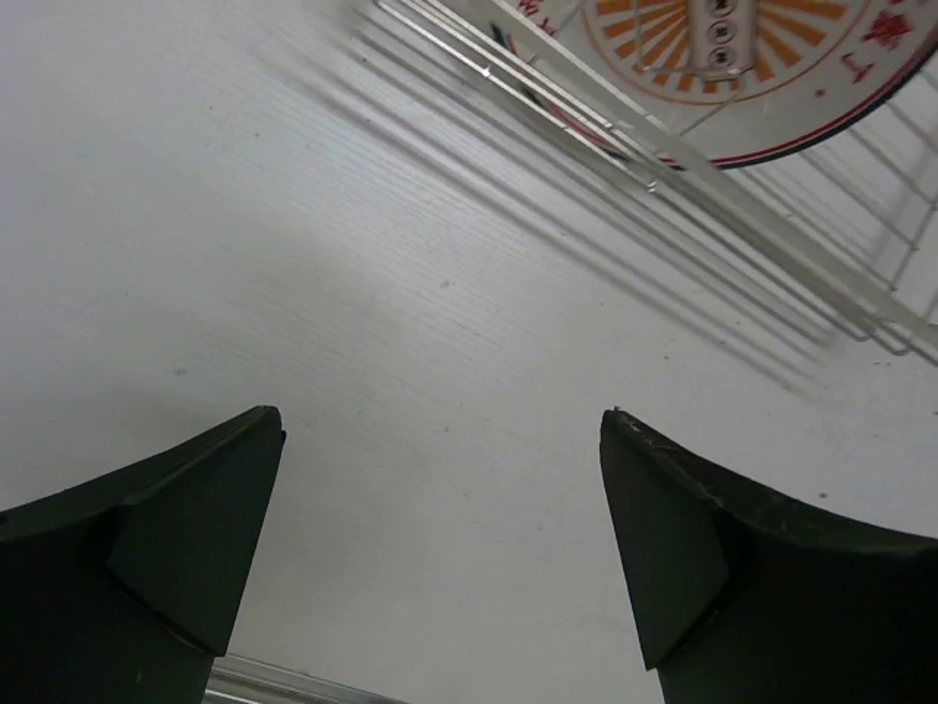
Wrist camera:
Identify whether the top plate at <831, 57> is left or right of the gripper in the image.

right

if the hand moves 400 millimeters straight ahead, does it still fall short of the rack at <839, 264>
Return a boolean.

false

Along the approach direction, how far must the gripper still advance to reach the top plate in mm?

171 millimeters

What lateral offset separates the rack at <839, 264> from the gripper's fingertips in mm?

265 millimeters right

